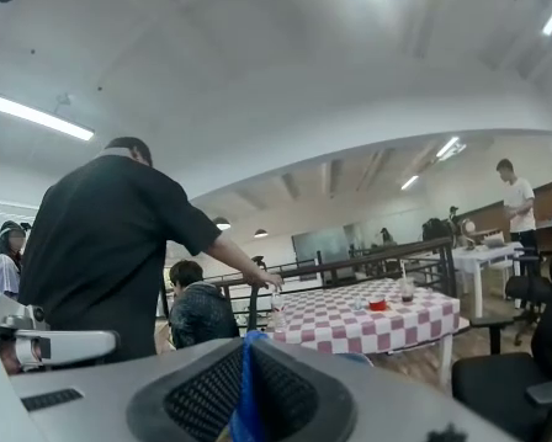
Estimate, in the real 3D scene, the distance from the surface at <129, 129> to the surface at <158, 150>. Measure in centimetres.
It comes to 59.4 cm.
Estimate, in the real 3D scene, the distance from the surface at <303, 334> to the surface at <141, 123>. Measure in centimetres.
It comes to 349.7 cm.
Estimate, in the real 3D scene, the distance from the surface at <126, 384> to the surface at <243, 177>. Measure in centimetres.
It comes to 228.2 cm.
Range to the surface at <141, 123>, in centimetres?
238.7 cm from the camera.
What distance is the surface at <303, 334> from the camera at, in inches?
Close to 30.7 in.
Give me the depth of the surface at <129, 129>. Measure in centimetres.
Approximately 237.5 cm.
